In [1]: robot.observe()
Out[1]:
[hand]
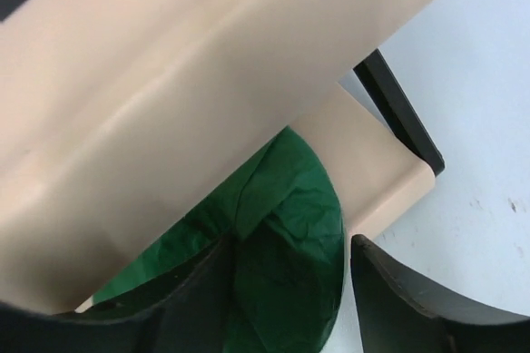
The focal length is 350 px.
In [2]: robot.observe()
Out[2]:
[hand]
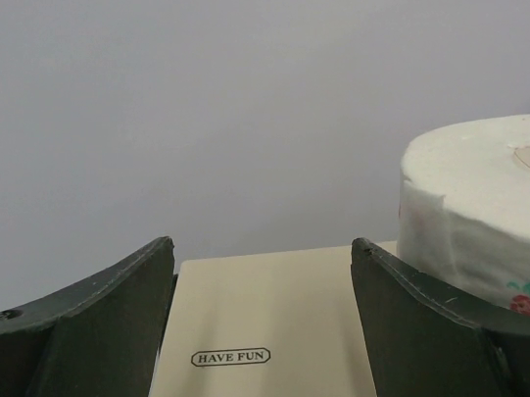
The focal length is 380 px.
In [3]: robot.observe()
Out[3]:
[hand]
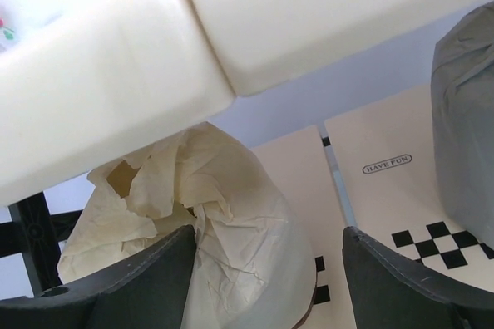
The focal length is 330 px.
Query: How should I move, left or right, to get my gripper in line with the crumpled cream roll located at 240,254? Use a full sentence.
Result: From the hand's current position, the crumpled cream roll located at 240,254 is to the left.
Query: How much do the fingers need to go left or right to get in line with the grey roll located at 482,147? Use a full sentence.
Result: The arm's lateral step to align the jaws with the grey roll located at 482,147 is 10.2 cm to the right.
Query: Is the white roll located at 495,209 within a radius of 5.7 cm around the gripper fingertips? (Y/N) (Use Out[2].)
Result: N
